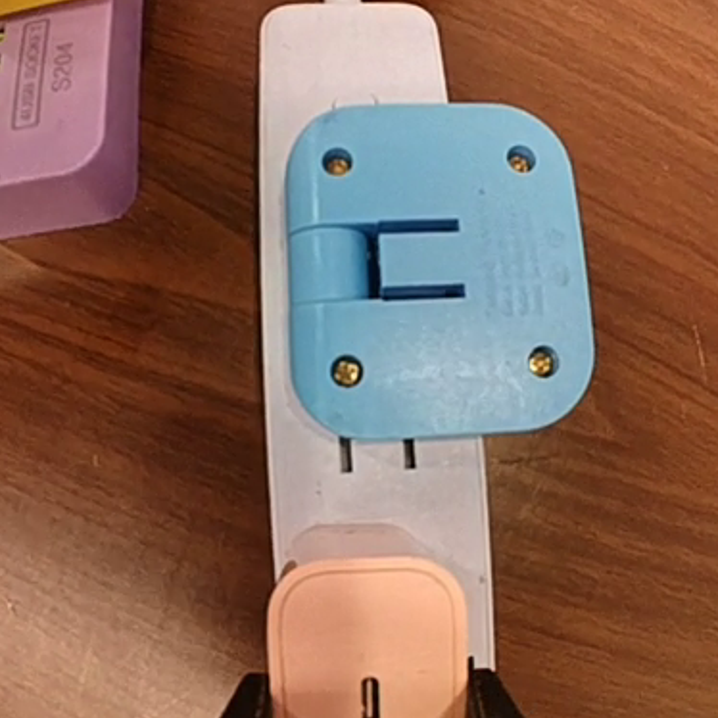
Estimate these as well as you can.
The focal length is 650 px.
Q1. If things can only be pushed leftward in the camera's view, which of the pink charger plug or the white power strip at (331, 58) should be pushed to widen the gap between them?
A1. the pink charger plug

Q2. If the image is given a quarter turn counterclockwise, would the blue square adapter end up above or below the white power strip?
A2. above

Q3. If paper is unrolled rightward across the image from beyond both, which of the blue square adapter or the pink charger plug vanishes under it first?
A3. the pink charger plug

